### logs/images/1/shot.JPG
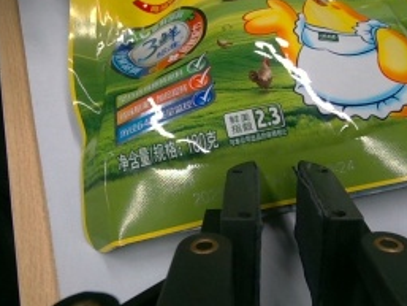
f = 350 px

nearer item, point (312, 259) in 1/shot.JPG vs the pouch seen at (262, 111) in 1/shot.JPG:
point (312, 259) in 1/shot.JPG
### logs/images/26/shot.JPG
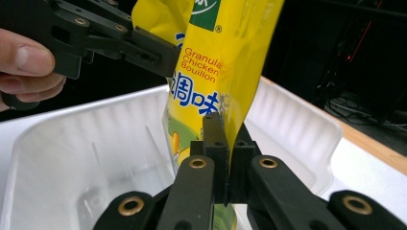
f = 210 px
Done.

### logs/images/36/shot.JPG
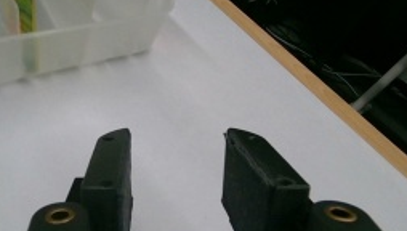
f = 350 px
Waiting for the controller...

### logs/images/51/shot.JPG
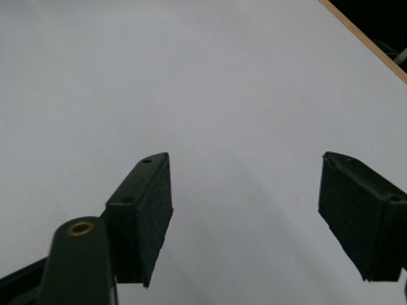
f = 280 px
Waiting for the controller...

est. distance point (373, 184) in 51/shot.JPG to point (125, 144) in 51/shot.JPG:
14.9cm
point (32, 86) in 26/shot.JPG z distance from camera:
15.0cm
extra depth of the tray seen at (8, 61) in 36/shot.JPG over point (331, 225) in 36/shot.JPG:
14.9cm
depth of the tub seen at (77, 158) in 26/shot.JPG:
19.4cm
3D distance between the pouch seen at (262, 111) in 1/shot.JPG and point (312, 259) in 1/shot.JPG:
5.1cm
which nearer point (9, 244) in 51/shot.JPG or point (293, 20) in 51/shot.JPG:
point (9, 244) in 51/shot.JPG
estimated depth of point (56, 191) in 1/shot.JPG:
13.2cm
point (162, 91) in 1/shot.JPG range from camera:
12.1cm
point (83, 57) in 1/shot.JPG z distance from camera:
15.2cm
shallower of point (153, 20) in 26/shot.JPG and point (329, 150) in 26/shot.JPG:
point (153, 20) in 26/shot.JPG
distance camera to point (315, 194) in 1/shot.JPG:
7.4cm
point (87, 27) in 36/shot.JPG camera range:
24.5cm
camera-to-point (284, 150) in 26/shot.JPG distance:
22.6cm
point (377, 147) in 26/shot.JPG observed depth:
32.6cm
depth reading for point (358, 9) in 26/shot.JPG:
81.7cm
